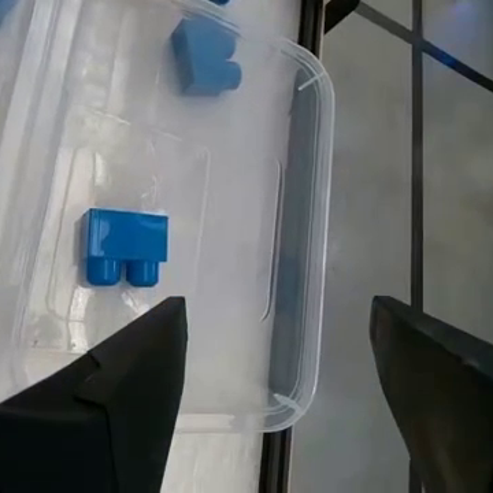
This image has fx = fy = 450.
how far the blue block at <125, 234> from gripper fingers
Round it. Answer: 26 centimetres
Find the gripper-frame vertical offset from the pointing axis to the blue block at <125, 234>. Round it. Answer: down: 6 centimetres
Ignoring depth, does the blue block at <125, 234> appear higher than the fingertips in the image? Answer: yes
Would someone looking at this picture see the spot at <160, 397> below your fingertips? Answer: yes
